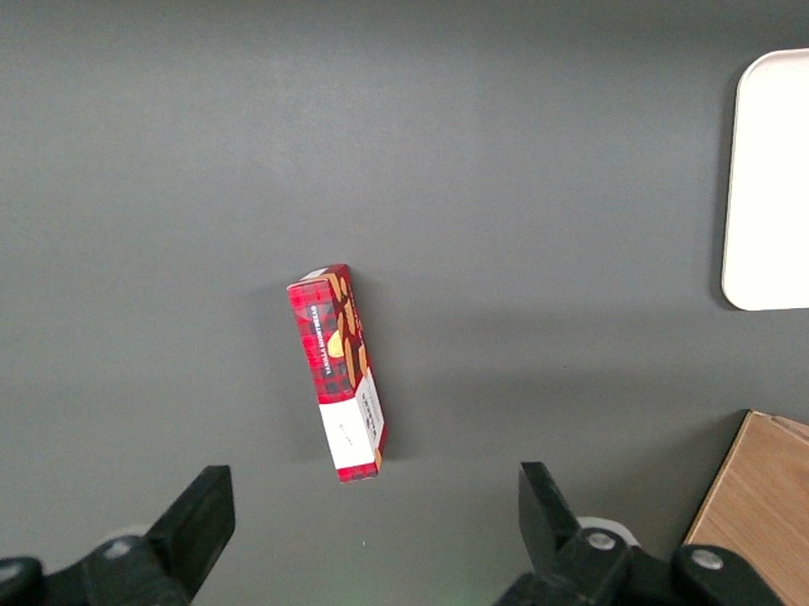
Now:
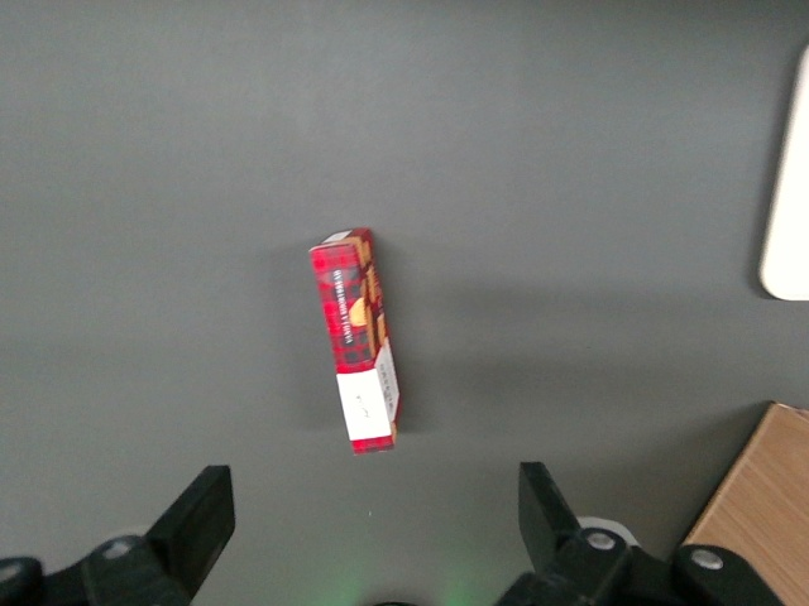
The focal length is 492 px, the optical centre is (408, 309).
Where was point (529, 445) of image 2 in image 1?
[514, 465]
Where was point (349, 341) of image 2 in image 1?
[328, 372]
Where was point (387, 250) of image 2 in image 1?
[365, 284]
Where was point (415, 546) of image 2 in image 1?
[410, 574]
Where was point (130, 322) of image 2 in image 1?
[123, 365]
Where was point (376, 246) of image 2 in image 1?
[353, 281]
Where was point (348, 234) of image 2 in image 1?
[324, 271]
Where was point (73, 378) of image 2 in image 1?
[69, 423]
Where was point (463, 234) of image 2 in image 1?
[435, 264]
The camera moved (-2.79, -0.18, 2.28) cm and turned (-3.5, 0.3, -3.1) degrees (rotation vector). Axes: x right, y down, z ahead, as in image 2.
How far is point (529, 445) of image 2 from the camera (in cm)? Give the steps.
Same point in image 1: (514, 465)
Lens distortion: small
Without the rotation = (514, 465) rotated by (3.5, -0.3, 3.1) degrees = (502, 438)
Parallax in x = 502 − 529 = -27 px
Pixels from centre = 502 − 408 = 94 px
Depth = (focal length × move right − pixels from centre × move ahead) ÷ parallax = (492 × (-2.79) − 94 × 2.28) ÷ (-27) = (-1372.68 − 214.32) ÷ (-27) = -1587 ÷ (-27) = 58.8 cm
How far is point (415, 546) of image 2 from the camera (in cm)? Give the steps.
Same point in image 1: (410, 574)
Lens distortion: small
Without the rotation = (410, 574) rotated by (3.5, -0.3, 3.1) degrees = (394, 536)
Parallax in x = 394 − 415 = -21 px
Pixels from centre = 394 − 408 = -14 px
Depth = (focal length × move right − pixels from centre × move ahead) ÷ parallax = (492 × (-2.79) − (-14) × 2.28) ÷ (-21) = (-1372.68 − (-31.92)) ÷ (-21) = -1340.76 ÷ (-21) = 63.8 cm
